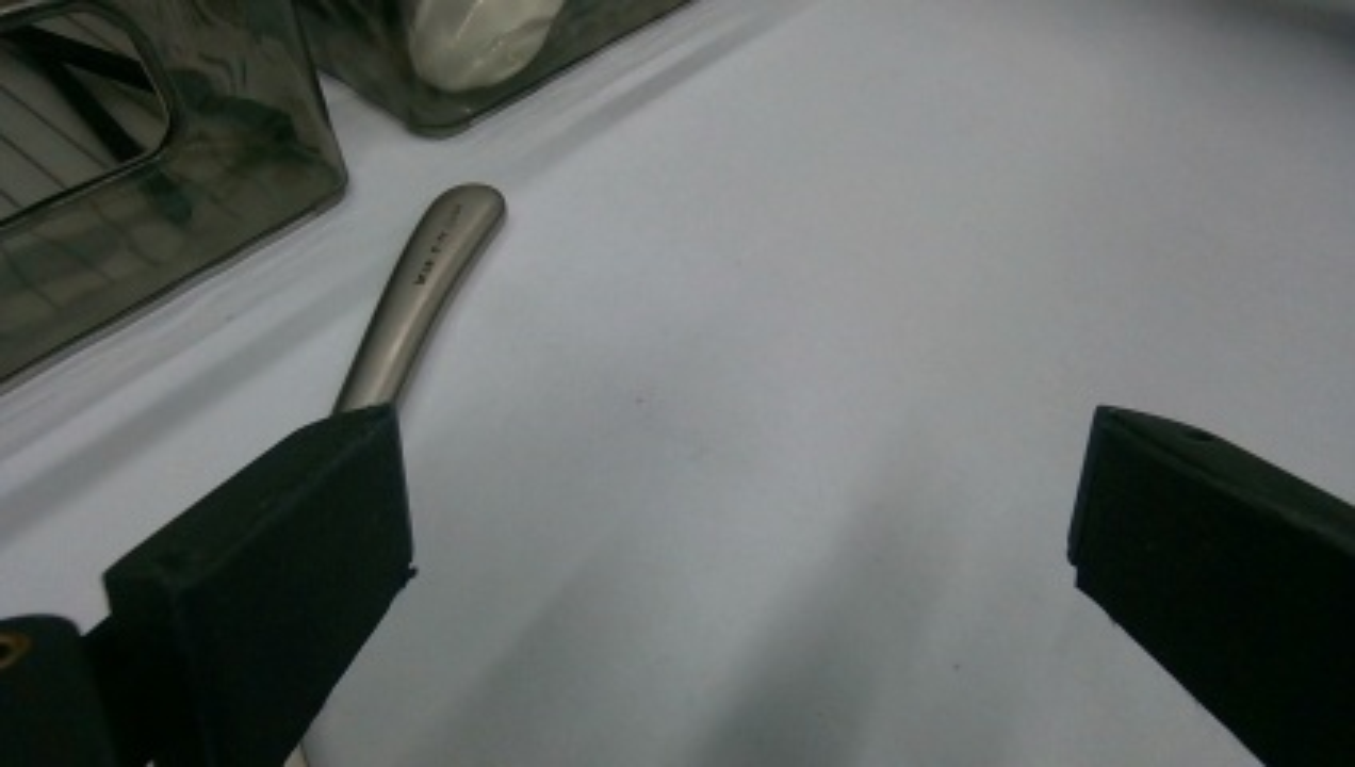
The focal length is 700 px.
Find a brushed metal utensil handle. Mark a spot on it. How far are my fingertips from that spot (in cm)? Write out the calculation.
Where the fingertips would meet: at (736, 429), depth ~ 11.4 cm
Brushed metal utensil handle: at (420, 295), depth ~ 15.8 cm
Forward = object depth - fingertip depth = 15.8 - 11.4 = 4.4 cm
Right of the fingertips ~ -6.8 cm
Down from the fingertips ~ -2.7 cm
Straight-line distance = sqrt(forward**2 + right**2 + down**2) = sqrt(4.4**2 + (-6.8)**2 + (-2.7)**2) = 8.5 cm
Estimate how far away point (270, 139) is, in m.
0.155
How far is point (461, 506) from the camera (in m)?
0.136
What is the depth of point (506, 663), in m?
0.120
